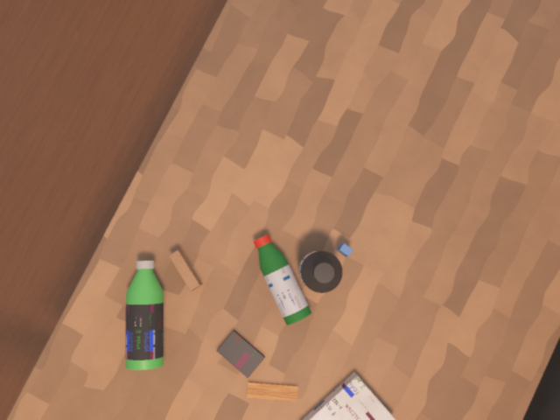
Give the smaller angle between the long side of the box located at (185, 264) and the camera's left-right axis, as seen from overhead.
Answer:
57°
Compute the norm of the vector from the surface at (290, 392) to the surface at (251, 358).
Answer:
88 mm
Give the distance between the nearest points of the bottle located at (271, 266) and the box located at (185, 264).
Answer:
104 mm
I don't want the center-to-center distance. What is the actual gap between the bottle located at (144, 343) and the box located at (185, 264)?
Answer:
27 mm
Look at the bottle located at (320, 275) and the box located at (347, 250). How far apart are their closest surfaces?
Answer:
16 mm
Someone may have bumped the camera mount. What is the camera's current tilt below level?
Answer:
85°
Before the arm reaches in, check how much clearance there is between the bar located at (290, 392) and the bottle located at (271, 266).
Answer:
104 mm
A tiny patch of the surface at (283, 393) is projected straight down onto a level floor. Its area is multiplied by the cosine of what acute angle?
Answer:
0°
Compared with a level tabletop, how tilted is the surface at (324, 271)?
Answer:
0°
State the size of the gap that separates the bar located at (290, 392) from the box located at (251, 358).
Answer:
8 mm
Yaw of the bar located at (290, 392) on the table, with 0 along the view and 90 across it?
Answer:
85°
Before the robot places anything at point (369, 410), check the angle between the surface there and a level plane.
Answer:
0°
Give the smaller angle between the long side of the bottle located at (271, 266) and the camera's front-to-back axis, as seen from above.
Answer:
25°
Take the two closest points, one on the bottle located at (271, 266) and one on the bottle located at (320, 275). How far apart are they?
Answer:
8 mm
